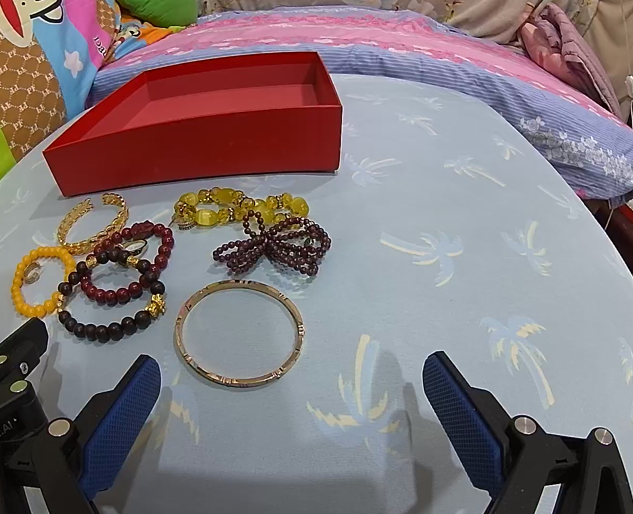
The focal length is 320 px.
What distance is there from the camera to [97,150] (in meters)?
0.194

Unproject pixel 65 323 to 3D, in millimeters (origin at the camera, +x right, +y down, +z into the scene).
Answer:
(-133, 35, 133)

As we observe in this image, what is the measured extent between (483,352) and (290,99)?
330 millimetres

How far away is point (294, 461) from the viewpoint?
4.12 inches

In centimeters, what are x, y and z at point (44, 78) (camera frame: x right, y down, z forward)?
(-41.7, -29.0, 31.6)

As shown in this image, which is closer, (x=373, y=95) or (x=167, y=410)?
(x=167, y=410)

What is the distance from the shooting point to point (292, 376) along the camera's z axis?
130 millimetres

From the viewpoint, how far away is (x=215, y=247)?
0.596ft

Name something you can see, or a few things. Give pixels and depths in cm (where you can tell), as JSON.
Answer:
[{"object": "purple beaded bow", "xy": [275, 246], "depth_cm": 17.2}, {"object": "thin gold bangle", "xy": [240, 335]}, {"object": "pale yellow bracelet", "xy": [238, 209]}]

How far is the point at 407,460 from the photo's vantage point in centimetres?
10.4

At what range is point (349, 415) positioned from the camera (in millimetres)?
118

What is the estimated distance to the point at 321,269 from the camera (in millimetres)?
171

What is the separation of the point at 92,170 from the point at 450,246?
264 millimetres

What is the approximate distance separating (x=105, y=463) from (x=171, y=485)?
0.159ft

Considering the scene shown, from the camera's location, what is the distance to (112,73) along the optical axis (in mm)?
455

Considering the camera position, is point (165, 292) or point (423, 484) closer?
point (423, 484)

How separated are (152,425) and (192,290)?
73mm

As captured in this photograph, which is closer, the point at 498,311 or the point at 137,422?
the point at 137,422
